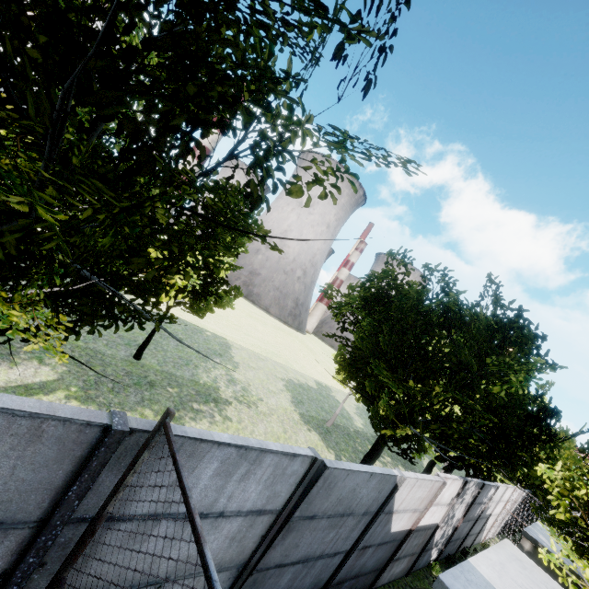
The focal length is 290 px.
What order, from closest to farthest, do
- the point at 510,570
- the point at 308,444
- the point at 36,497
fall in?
the point at 36,497, the point at 510,570, the point at 308,444

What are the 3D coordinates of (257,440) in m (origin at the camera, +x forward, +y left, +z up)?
(3.65, 0.46, -1.81)

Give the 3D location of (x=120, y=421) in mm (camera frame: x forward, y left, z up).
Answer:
(2510, 1486, -1078)

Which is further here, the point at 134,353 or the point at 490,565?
the point at 134,353

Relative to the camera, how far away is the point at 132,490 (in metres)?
2.75

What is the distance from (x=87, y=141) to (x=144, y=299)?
2.94 m

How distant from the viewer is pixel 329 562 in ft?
18.8

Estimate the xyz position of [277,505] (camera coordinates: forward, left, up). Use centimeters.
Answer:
(417, 24, -299)

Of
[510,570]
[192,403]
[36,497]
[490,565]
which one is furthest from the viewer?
[192,403]

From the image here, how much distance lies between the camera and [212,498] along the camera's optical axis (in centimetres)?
338

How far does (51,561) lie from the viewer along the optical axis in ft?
8.34

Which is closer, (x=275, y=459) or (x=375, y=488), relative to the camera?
(x=275, y=459)

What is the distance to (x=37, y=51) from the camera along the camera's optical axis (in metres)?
3.26

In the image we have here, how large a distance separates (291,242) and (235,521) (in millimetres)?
76282

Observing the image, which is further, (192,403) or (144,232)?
(192,403)

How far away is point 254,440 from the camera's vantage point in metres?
3.61

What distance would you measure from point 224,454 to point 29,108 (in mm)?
3345

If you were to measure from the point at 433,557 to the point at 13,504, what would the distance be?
47.1 feet

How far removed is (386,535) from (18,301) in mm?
8683

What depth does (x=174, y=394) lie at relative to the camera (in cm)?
1133

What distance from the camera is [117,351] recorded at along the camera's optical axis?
460 inches

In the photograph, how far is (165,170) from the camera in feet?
9.36

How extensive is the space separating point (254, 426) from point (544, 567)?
10.6 metres
